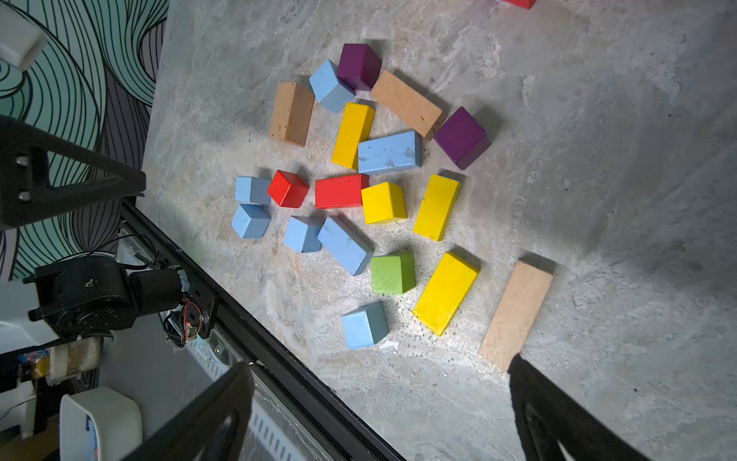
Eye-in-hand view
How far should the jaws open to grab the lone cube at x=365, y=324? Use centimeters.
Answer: 4.2 centimeters.
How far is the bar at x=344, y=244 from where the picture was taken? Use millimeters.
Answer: 265 millimeters.
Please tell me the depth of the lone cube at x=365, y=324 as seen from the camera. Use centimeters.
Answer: 23.7 centimeters.
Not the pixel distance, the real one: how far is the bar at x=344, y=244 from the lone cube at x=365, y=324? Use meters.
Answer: 0.075 meters.
